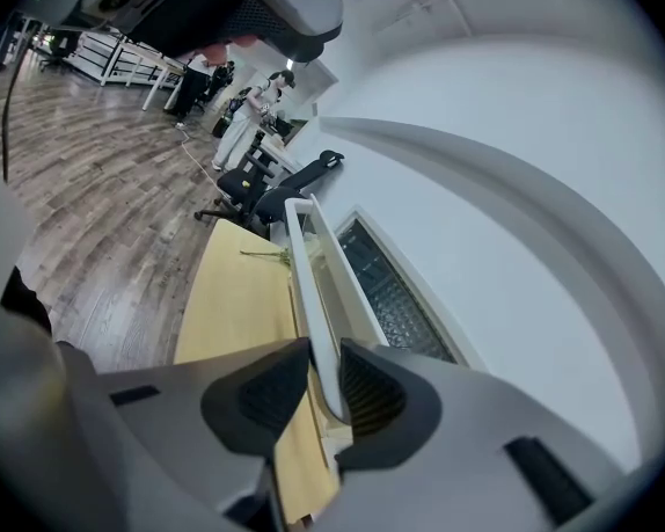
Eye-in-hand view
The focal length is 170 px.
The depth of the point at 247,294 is 33.9 cm.
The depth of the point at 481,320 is 44.4 cm.
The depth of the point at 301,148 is 260.5 cm.
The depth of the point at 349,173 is 126.6 cm.
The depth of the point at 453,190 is 64.7 cm.
